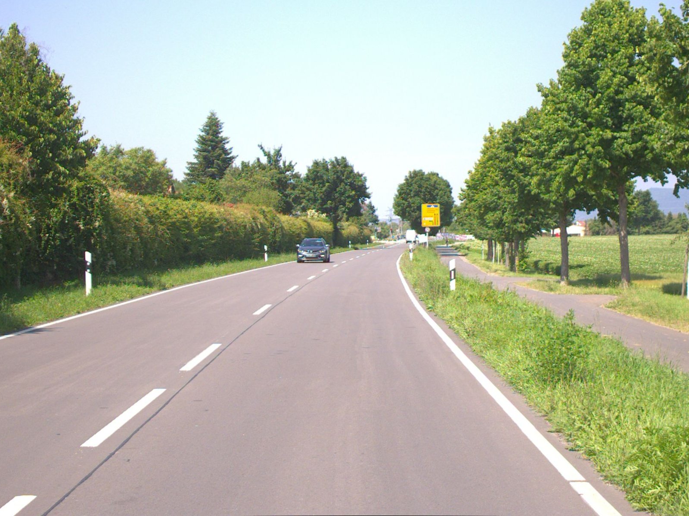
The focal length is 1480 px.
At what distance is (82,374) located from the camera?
53.5 ft

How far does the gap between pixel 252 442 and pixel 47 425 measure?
1.97 meters

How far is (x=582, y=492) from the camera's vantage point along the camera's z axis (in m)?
8.86

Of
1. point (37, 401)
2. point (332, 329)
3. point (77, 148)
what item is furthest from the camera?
point (77, 148)

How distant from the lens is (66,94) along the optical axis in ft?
125

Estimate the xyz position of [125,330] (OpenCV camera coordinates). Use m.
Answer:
(-3.51, 1.15, 23.70)

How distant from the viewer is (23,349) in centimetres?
1963

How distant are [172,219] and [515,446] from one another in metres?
44.3

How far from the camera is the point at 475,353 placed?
1928 cm

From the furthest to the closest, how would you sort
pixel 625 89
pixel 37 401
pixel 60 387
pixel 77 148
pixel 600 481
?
pixel 625 89
pixel 77 148
pixel 60 387
pixel 37 401
pixel 600 481

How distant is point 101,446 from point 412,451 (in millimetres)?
2266

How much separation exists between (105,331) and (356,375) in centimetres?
805

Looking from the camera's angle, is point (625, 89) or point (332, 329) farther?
point (625, 89)

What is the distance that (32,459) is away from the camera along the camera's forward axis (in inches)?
399

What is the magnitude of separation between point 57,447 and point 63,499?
2.17 m

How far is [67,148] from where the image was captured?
3814 cm

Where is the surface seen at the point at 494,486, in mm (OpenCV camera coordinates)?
(928, 1411, 9151)

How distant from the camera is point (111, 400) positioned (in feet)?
45.3

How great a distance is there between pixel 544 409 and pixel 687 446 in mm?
4602

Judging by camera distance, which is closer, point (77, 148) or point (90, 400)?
point (90, 400)

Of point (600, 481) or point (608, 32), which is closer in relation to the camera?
point (600, 481)

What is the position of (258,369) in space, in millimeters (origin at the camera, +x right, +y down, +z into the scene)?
(-1001, 1286, 17090)

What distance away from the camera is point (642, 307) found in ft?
134
